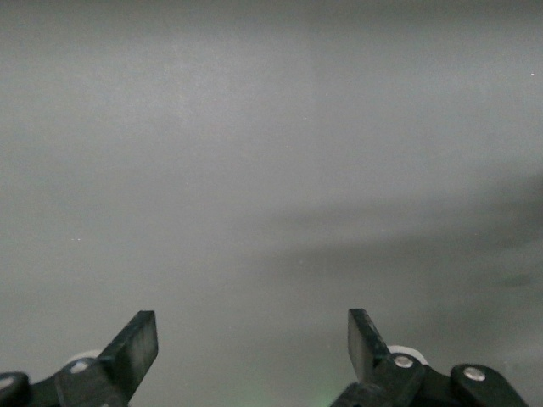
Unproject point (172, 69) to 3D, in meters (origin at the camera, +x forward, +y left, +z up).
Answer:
(0.516, 0.160, 0.218)

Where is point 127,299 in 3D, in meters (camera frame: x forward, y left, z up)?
(0.587, 0.263, -0.166)

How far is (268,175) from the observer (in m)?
0.555

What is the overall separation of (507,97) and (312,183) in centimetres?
35.7

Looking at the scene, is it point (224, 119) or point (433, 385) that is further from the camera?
point (224, 119)

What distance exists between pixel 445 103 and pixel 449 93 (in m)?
0.016

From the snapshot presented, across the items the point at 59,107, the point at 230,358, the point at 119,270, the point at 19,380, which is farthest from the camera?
the point at 230,358

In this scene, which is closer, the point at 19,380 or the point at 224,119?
the point at 19,380

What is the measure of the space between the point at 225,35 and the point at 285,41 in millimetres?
95

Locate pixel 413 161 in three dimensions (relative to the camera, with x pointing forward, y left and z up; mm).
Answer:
(560, -238, 78)

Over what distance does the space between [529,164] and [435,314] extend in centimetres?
31.4

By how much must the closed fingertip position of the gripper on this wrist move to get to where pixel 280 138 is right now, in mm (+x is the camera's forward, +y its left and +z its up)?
(380, -21, 176)

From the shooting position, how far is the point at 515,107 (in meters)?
0.549

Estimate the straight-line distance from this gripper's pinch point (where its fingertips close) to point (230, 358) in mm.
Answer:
510

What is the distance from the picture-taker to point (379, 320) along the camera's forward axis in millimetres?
614

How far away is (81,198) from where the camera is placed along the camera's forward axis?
0.550m

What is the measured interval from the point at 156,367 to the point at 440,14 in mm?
784

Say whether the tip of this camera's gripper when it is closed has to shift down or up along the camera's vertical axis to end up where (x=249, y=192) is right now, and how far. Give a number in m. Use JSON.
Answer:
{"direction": "up", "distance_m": 0.086}

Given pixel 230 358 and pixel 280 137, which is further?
pixel 230 358

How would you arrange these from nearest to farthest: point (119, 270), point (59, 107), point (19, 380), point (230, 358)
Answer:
point (19, 380), point (59, 107), point (119, 270), point (230, 358)

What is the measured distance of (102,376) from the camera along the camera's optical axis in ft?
0.333

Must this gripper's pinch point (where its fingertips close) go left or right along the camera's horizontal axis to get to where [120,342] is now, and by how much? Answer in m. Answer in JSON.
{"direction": "left", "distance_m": 0.047}

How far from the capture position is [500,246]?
597mm

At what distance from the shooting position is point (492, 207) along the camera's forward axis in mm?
582

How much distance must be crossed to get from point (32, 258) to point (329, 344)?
55.5 centimetres

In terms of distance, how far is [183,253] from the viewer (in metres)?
0.575

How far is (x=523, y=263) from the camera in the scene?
1.984 feet
